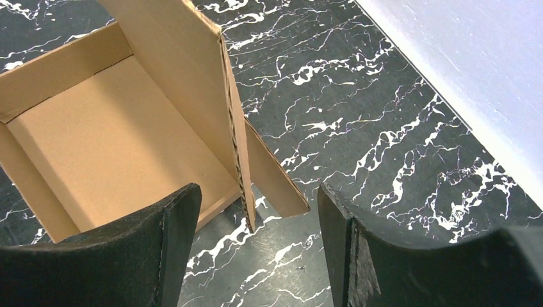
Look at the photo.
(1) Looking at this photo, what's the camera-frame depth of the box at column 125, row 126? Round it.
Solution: From where the picture was taken, the box at column 125, row 126 is about 36 centimetres away.
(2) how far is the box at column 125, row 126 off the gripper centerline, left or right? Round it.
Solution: Relative to the jaws, the side-to-side position of the box at column 125, row 126 is 18 centimetres left.
